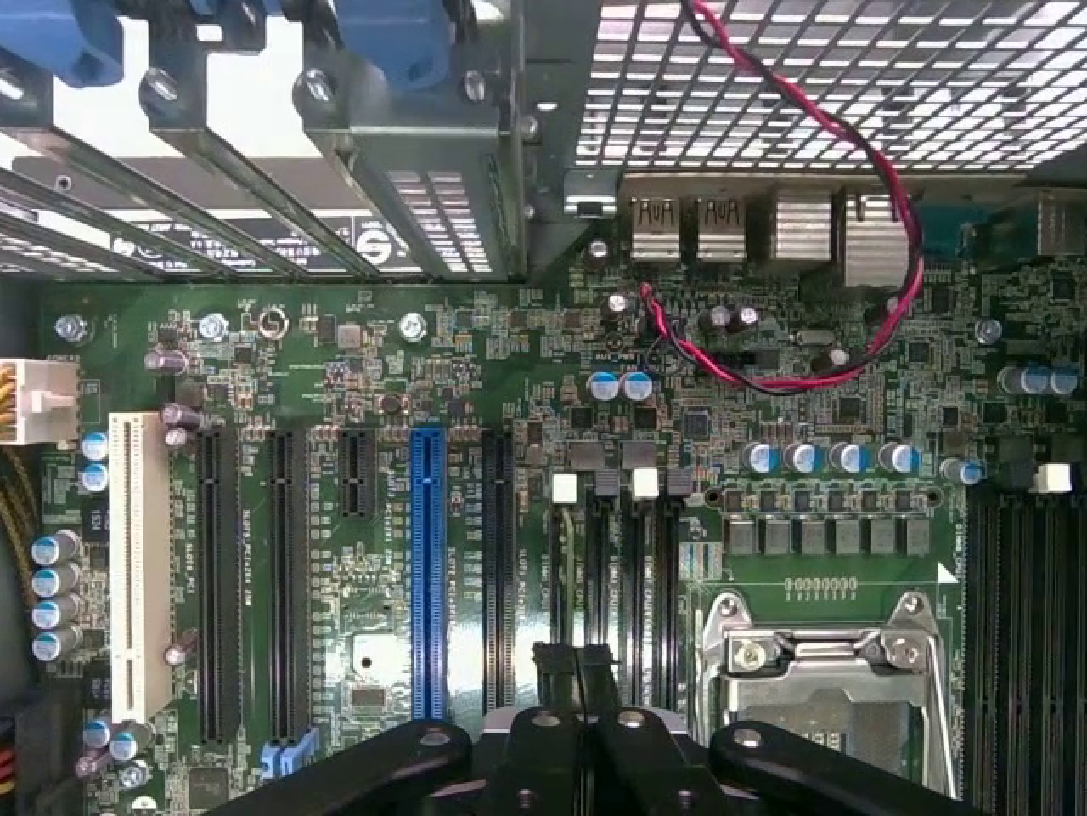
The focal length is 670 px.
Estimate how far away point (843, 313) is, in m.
0.199
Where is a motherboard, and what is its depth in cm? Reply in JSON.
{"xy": [386, 488], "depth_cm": 19.8}
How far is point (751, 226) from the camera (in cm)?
18.4
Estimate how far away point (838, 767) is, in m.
0.094
